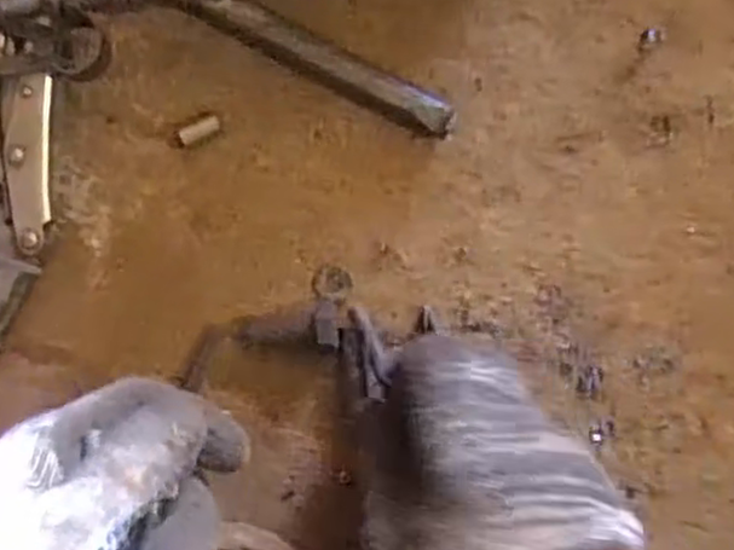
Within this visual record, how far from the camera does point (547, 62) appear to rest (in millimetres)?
391

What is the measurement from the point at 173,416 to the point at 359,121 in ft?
0.545

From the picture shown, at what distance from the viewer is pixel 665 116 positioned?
0.399 metres

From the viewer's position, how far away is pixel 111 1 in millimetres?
335

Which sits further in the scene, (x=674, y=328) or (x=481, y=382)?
(x=674, y=328)

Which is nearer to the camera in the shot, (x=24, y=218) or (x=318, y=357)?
(x=24, y=218)

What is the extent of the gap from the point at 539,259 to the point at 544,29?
108 millimetres

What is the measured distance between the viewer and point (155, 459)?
30.2cm

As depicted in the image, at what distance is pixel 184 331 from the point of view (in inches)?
15.87

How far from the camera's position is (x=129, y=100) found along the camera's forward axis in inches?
15.17

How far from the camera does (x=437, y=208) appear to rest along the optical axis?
1.306ft

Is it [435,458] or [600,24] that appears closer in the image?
[435,458]

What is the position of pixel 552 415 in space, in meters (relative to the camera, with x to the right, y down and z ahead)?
(0.088, 0.067, 0.419)

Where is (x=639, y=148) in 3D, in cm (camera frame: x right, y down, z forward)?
(12.7, -6.1, 40.2)

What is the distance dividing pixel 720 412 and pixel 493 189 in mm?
152

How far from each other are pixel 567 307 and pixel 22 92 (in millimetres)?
277

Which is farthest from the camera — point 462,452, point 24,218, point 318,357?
point 318,357

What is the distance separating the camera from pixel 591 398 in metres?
0.419

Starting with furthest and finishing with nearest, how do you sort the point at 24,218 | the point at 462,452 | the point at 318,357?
the point at 318,357 > the point at 24,218 > the point at 462,452

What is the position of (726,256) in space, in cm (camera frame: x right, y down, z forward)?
(16.7, -1.0, 40.9)

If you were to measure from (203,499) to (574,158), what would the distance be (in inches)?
9.03

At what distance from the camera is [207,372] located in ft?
1.339

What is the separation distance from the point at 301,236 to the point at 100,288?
10.3cm
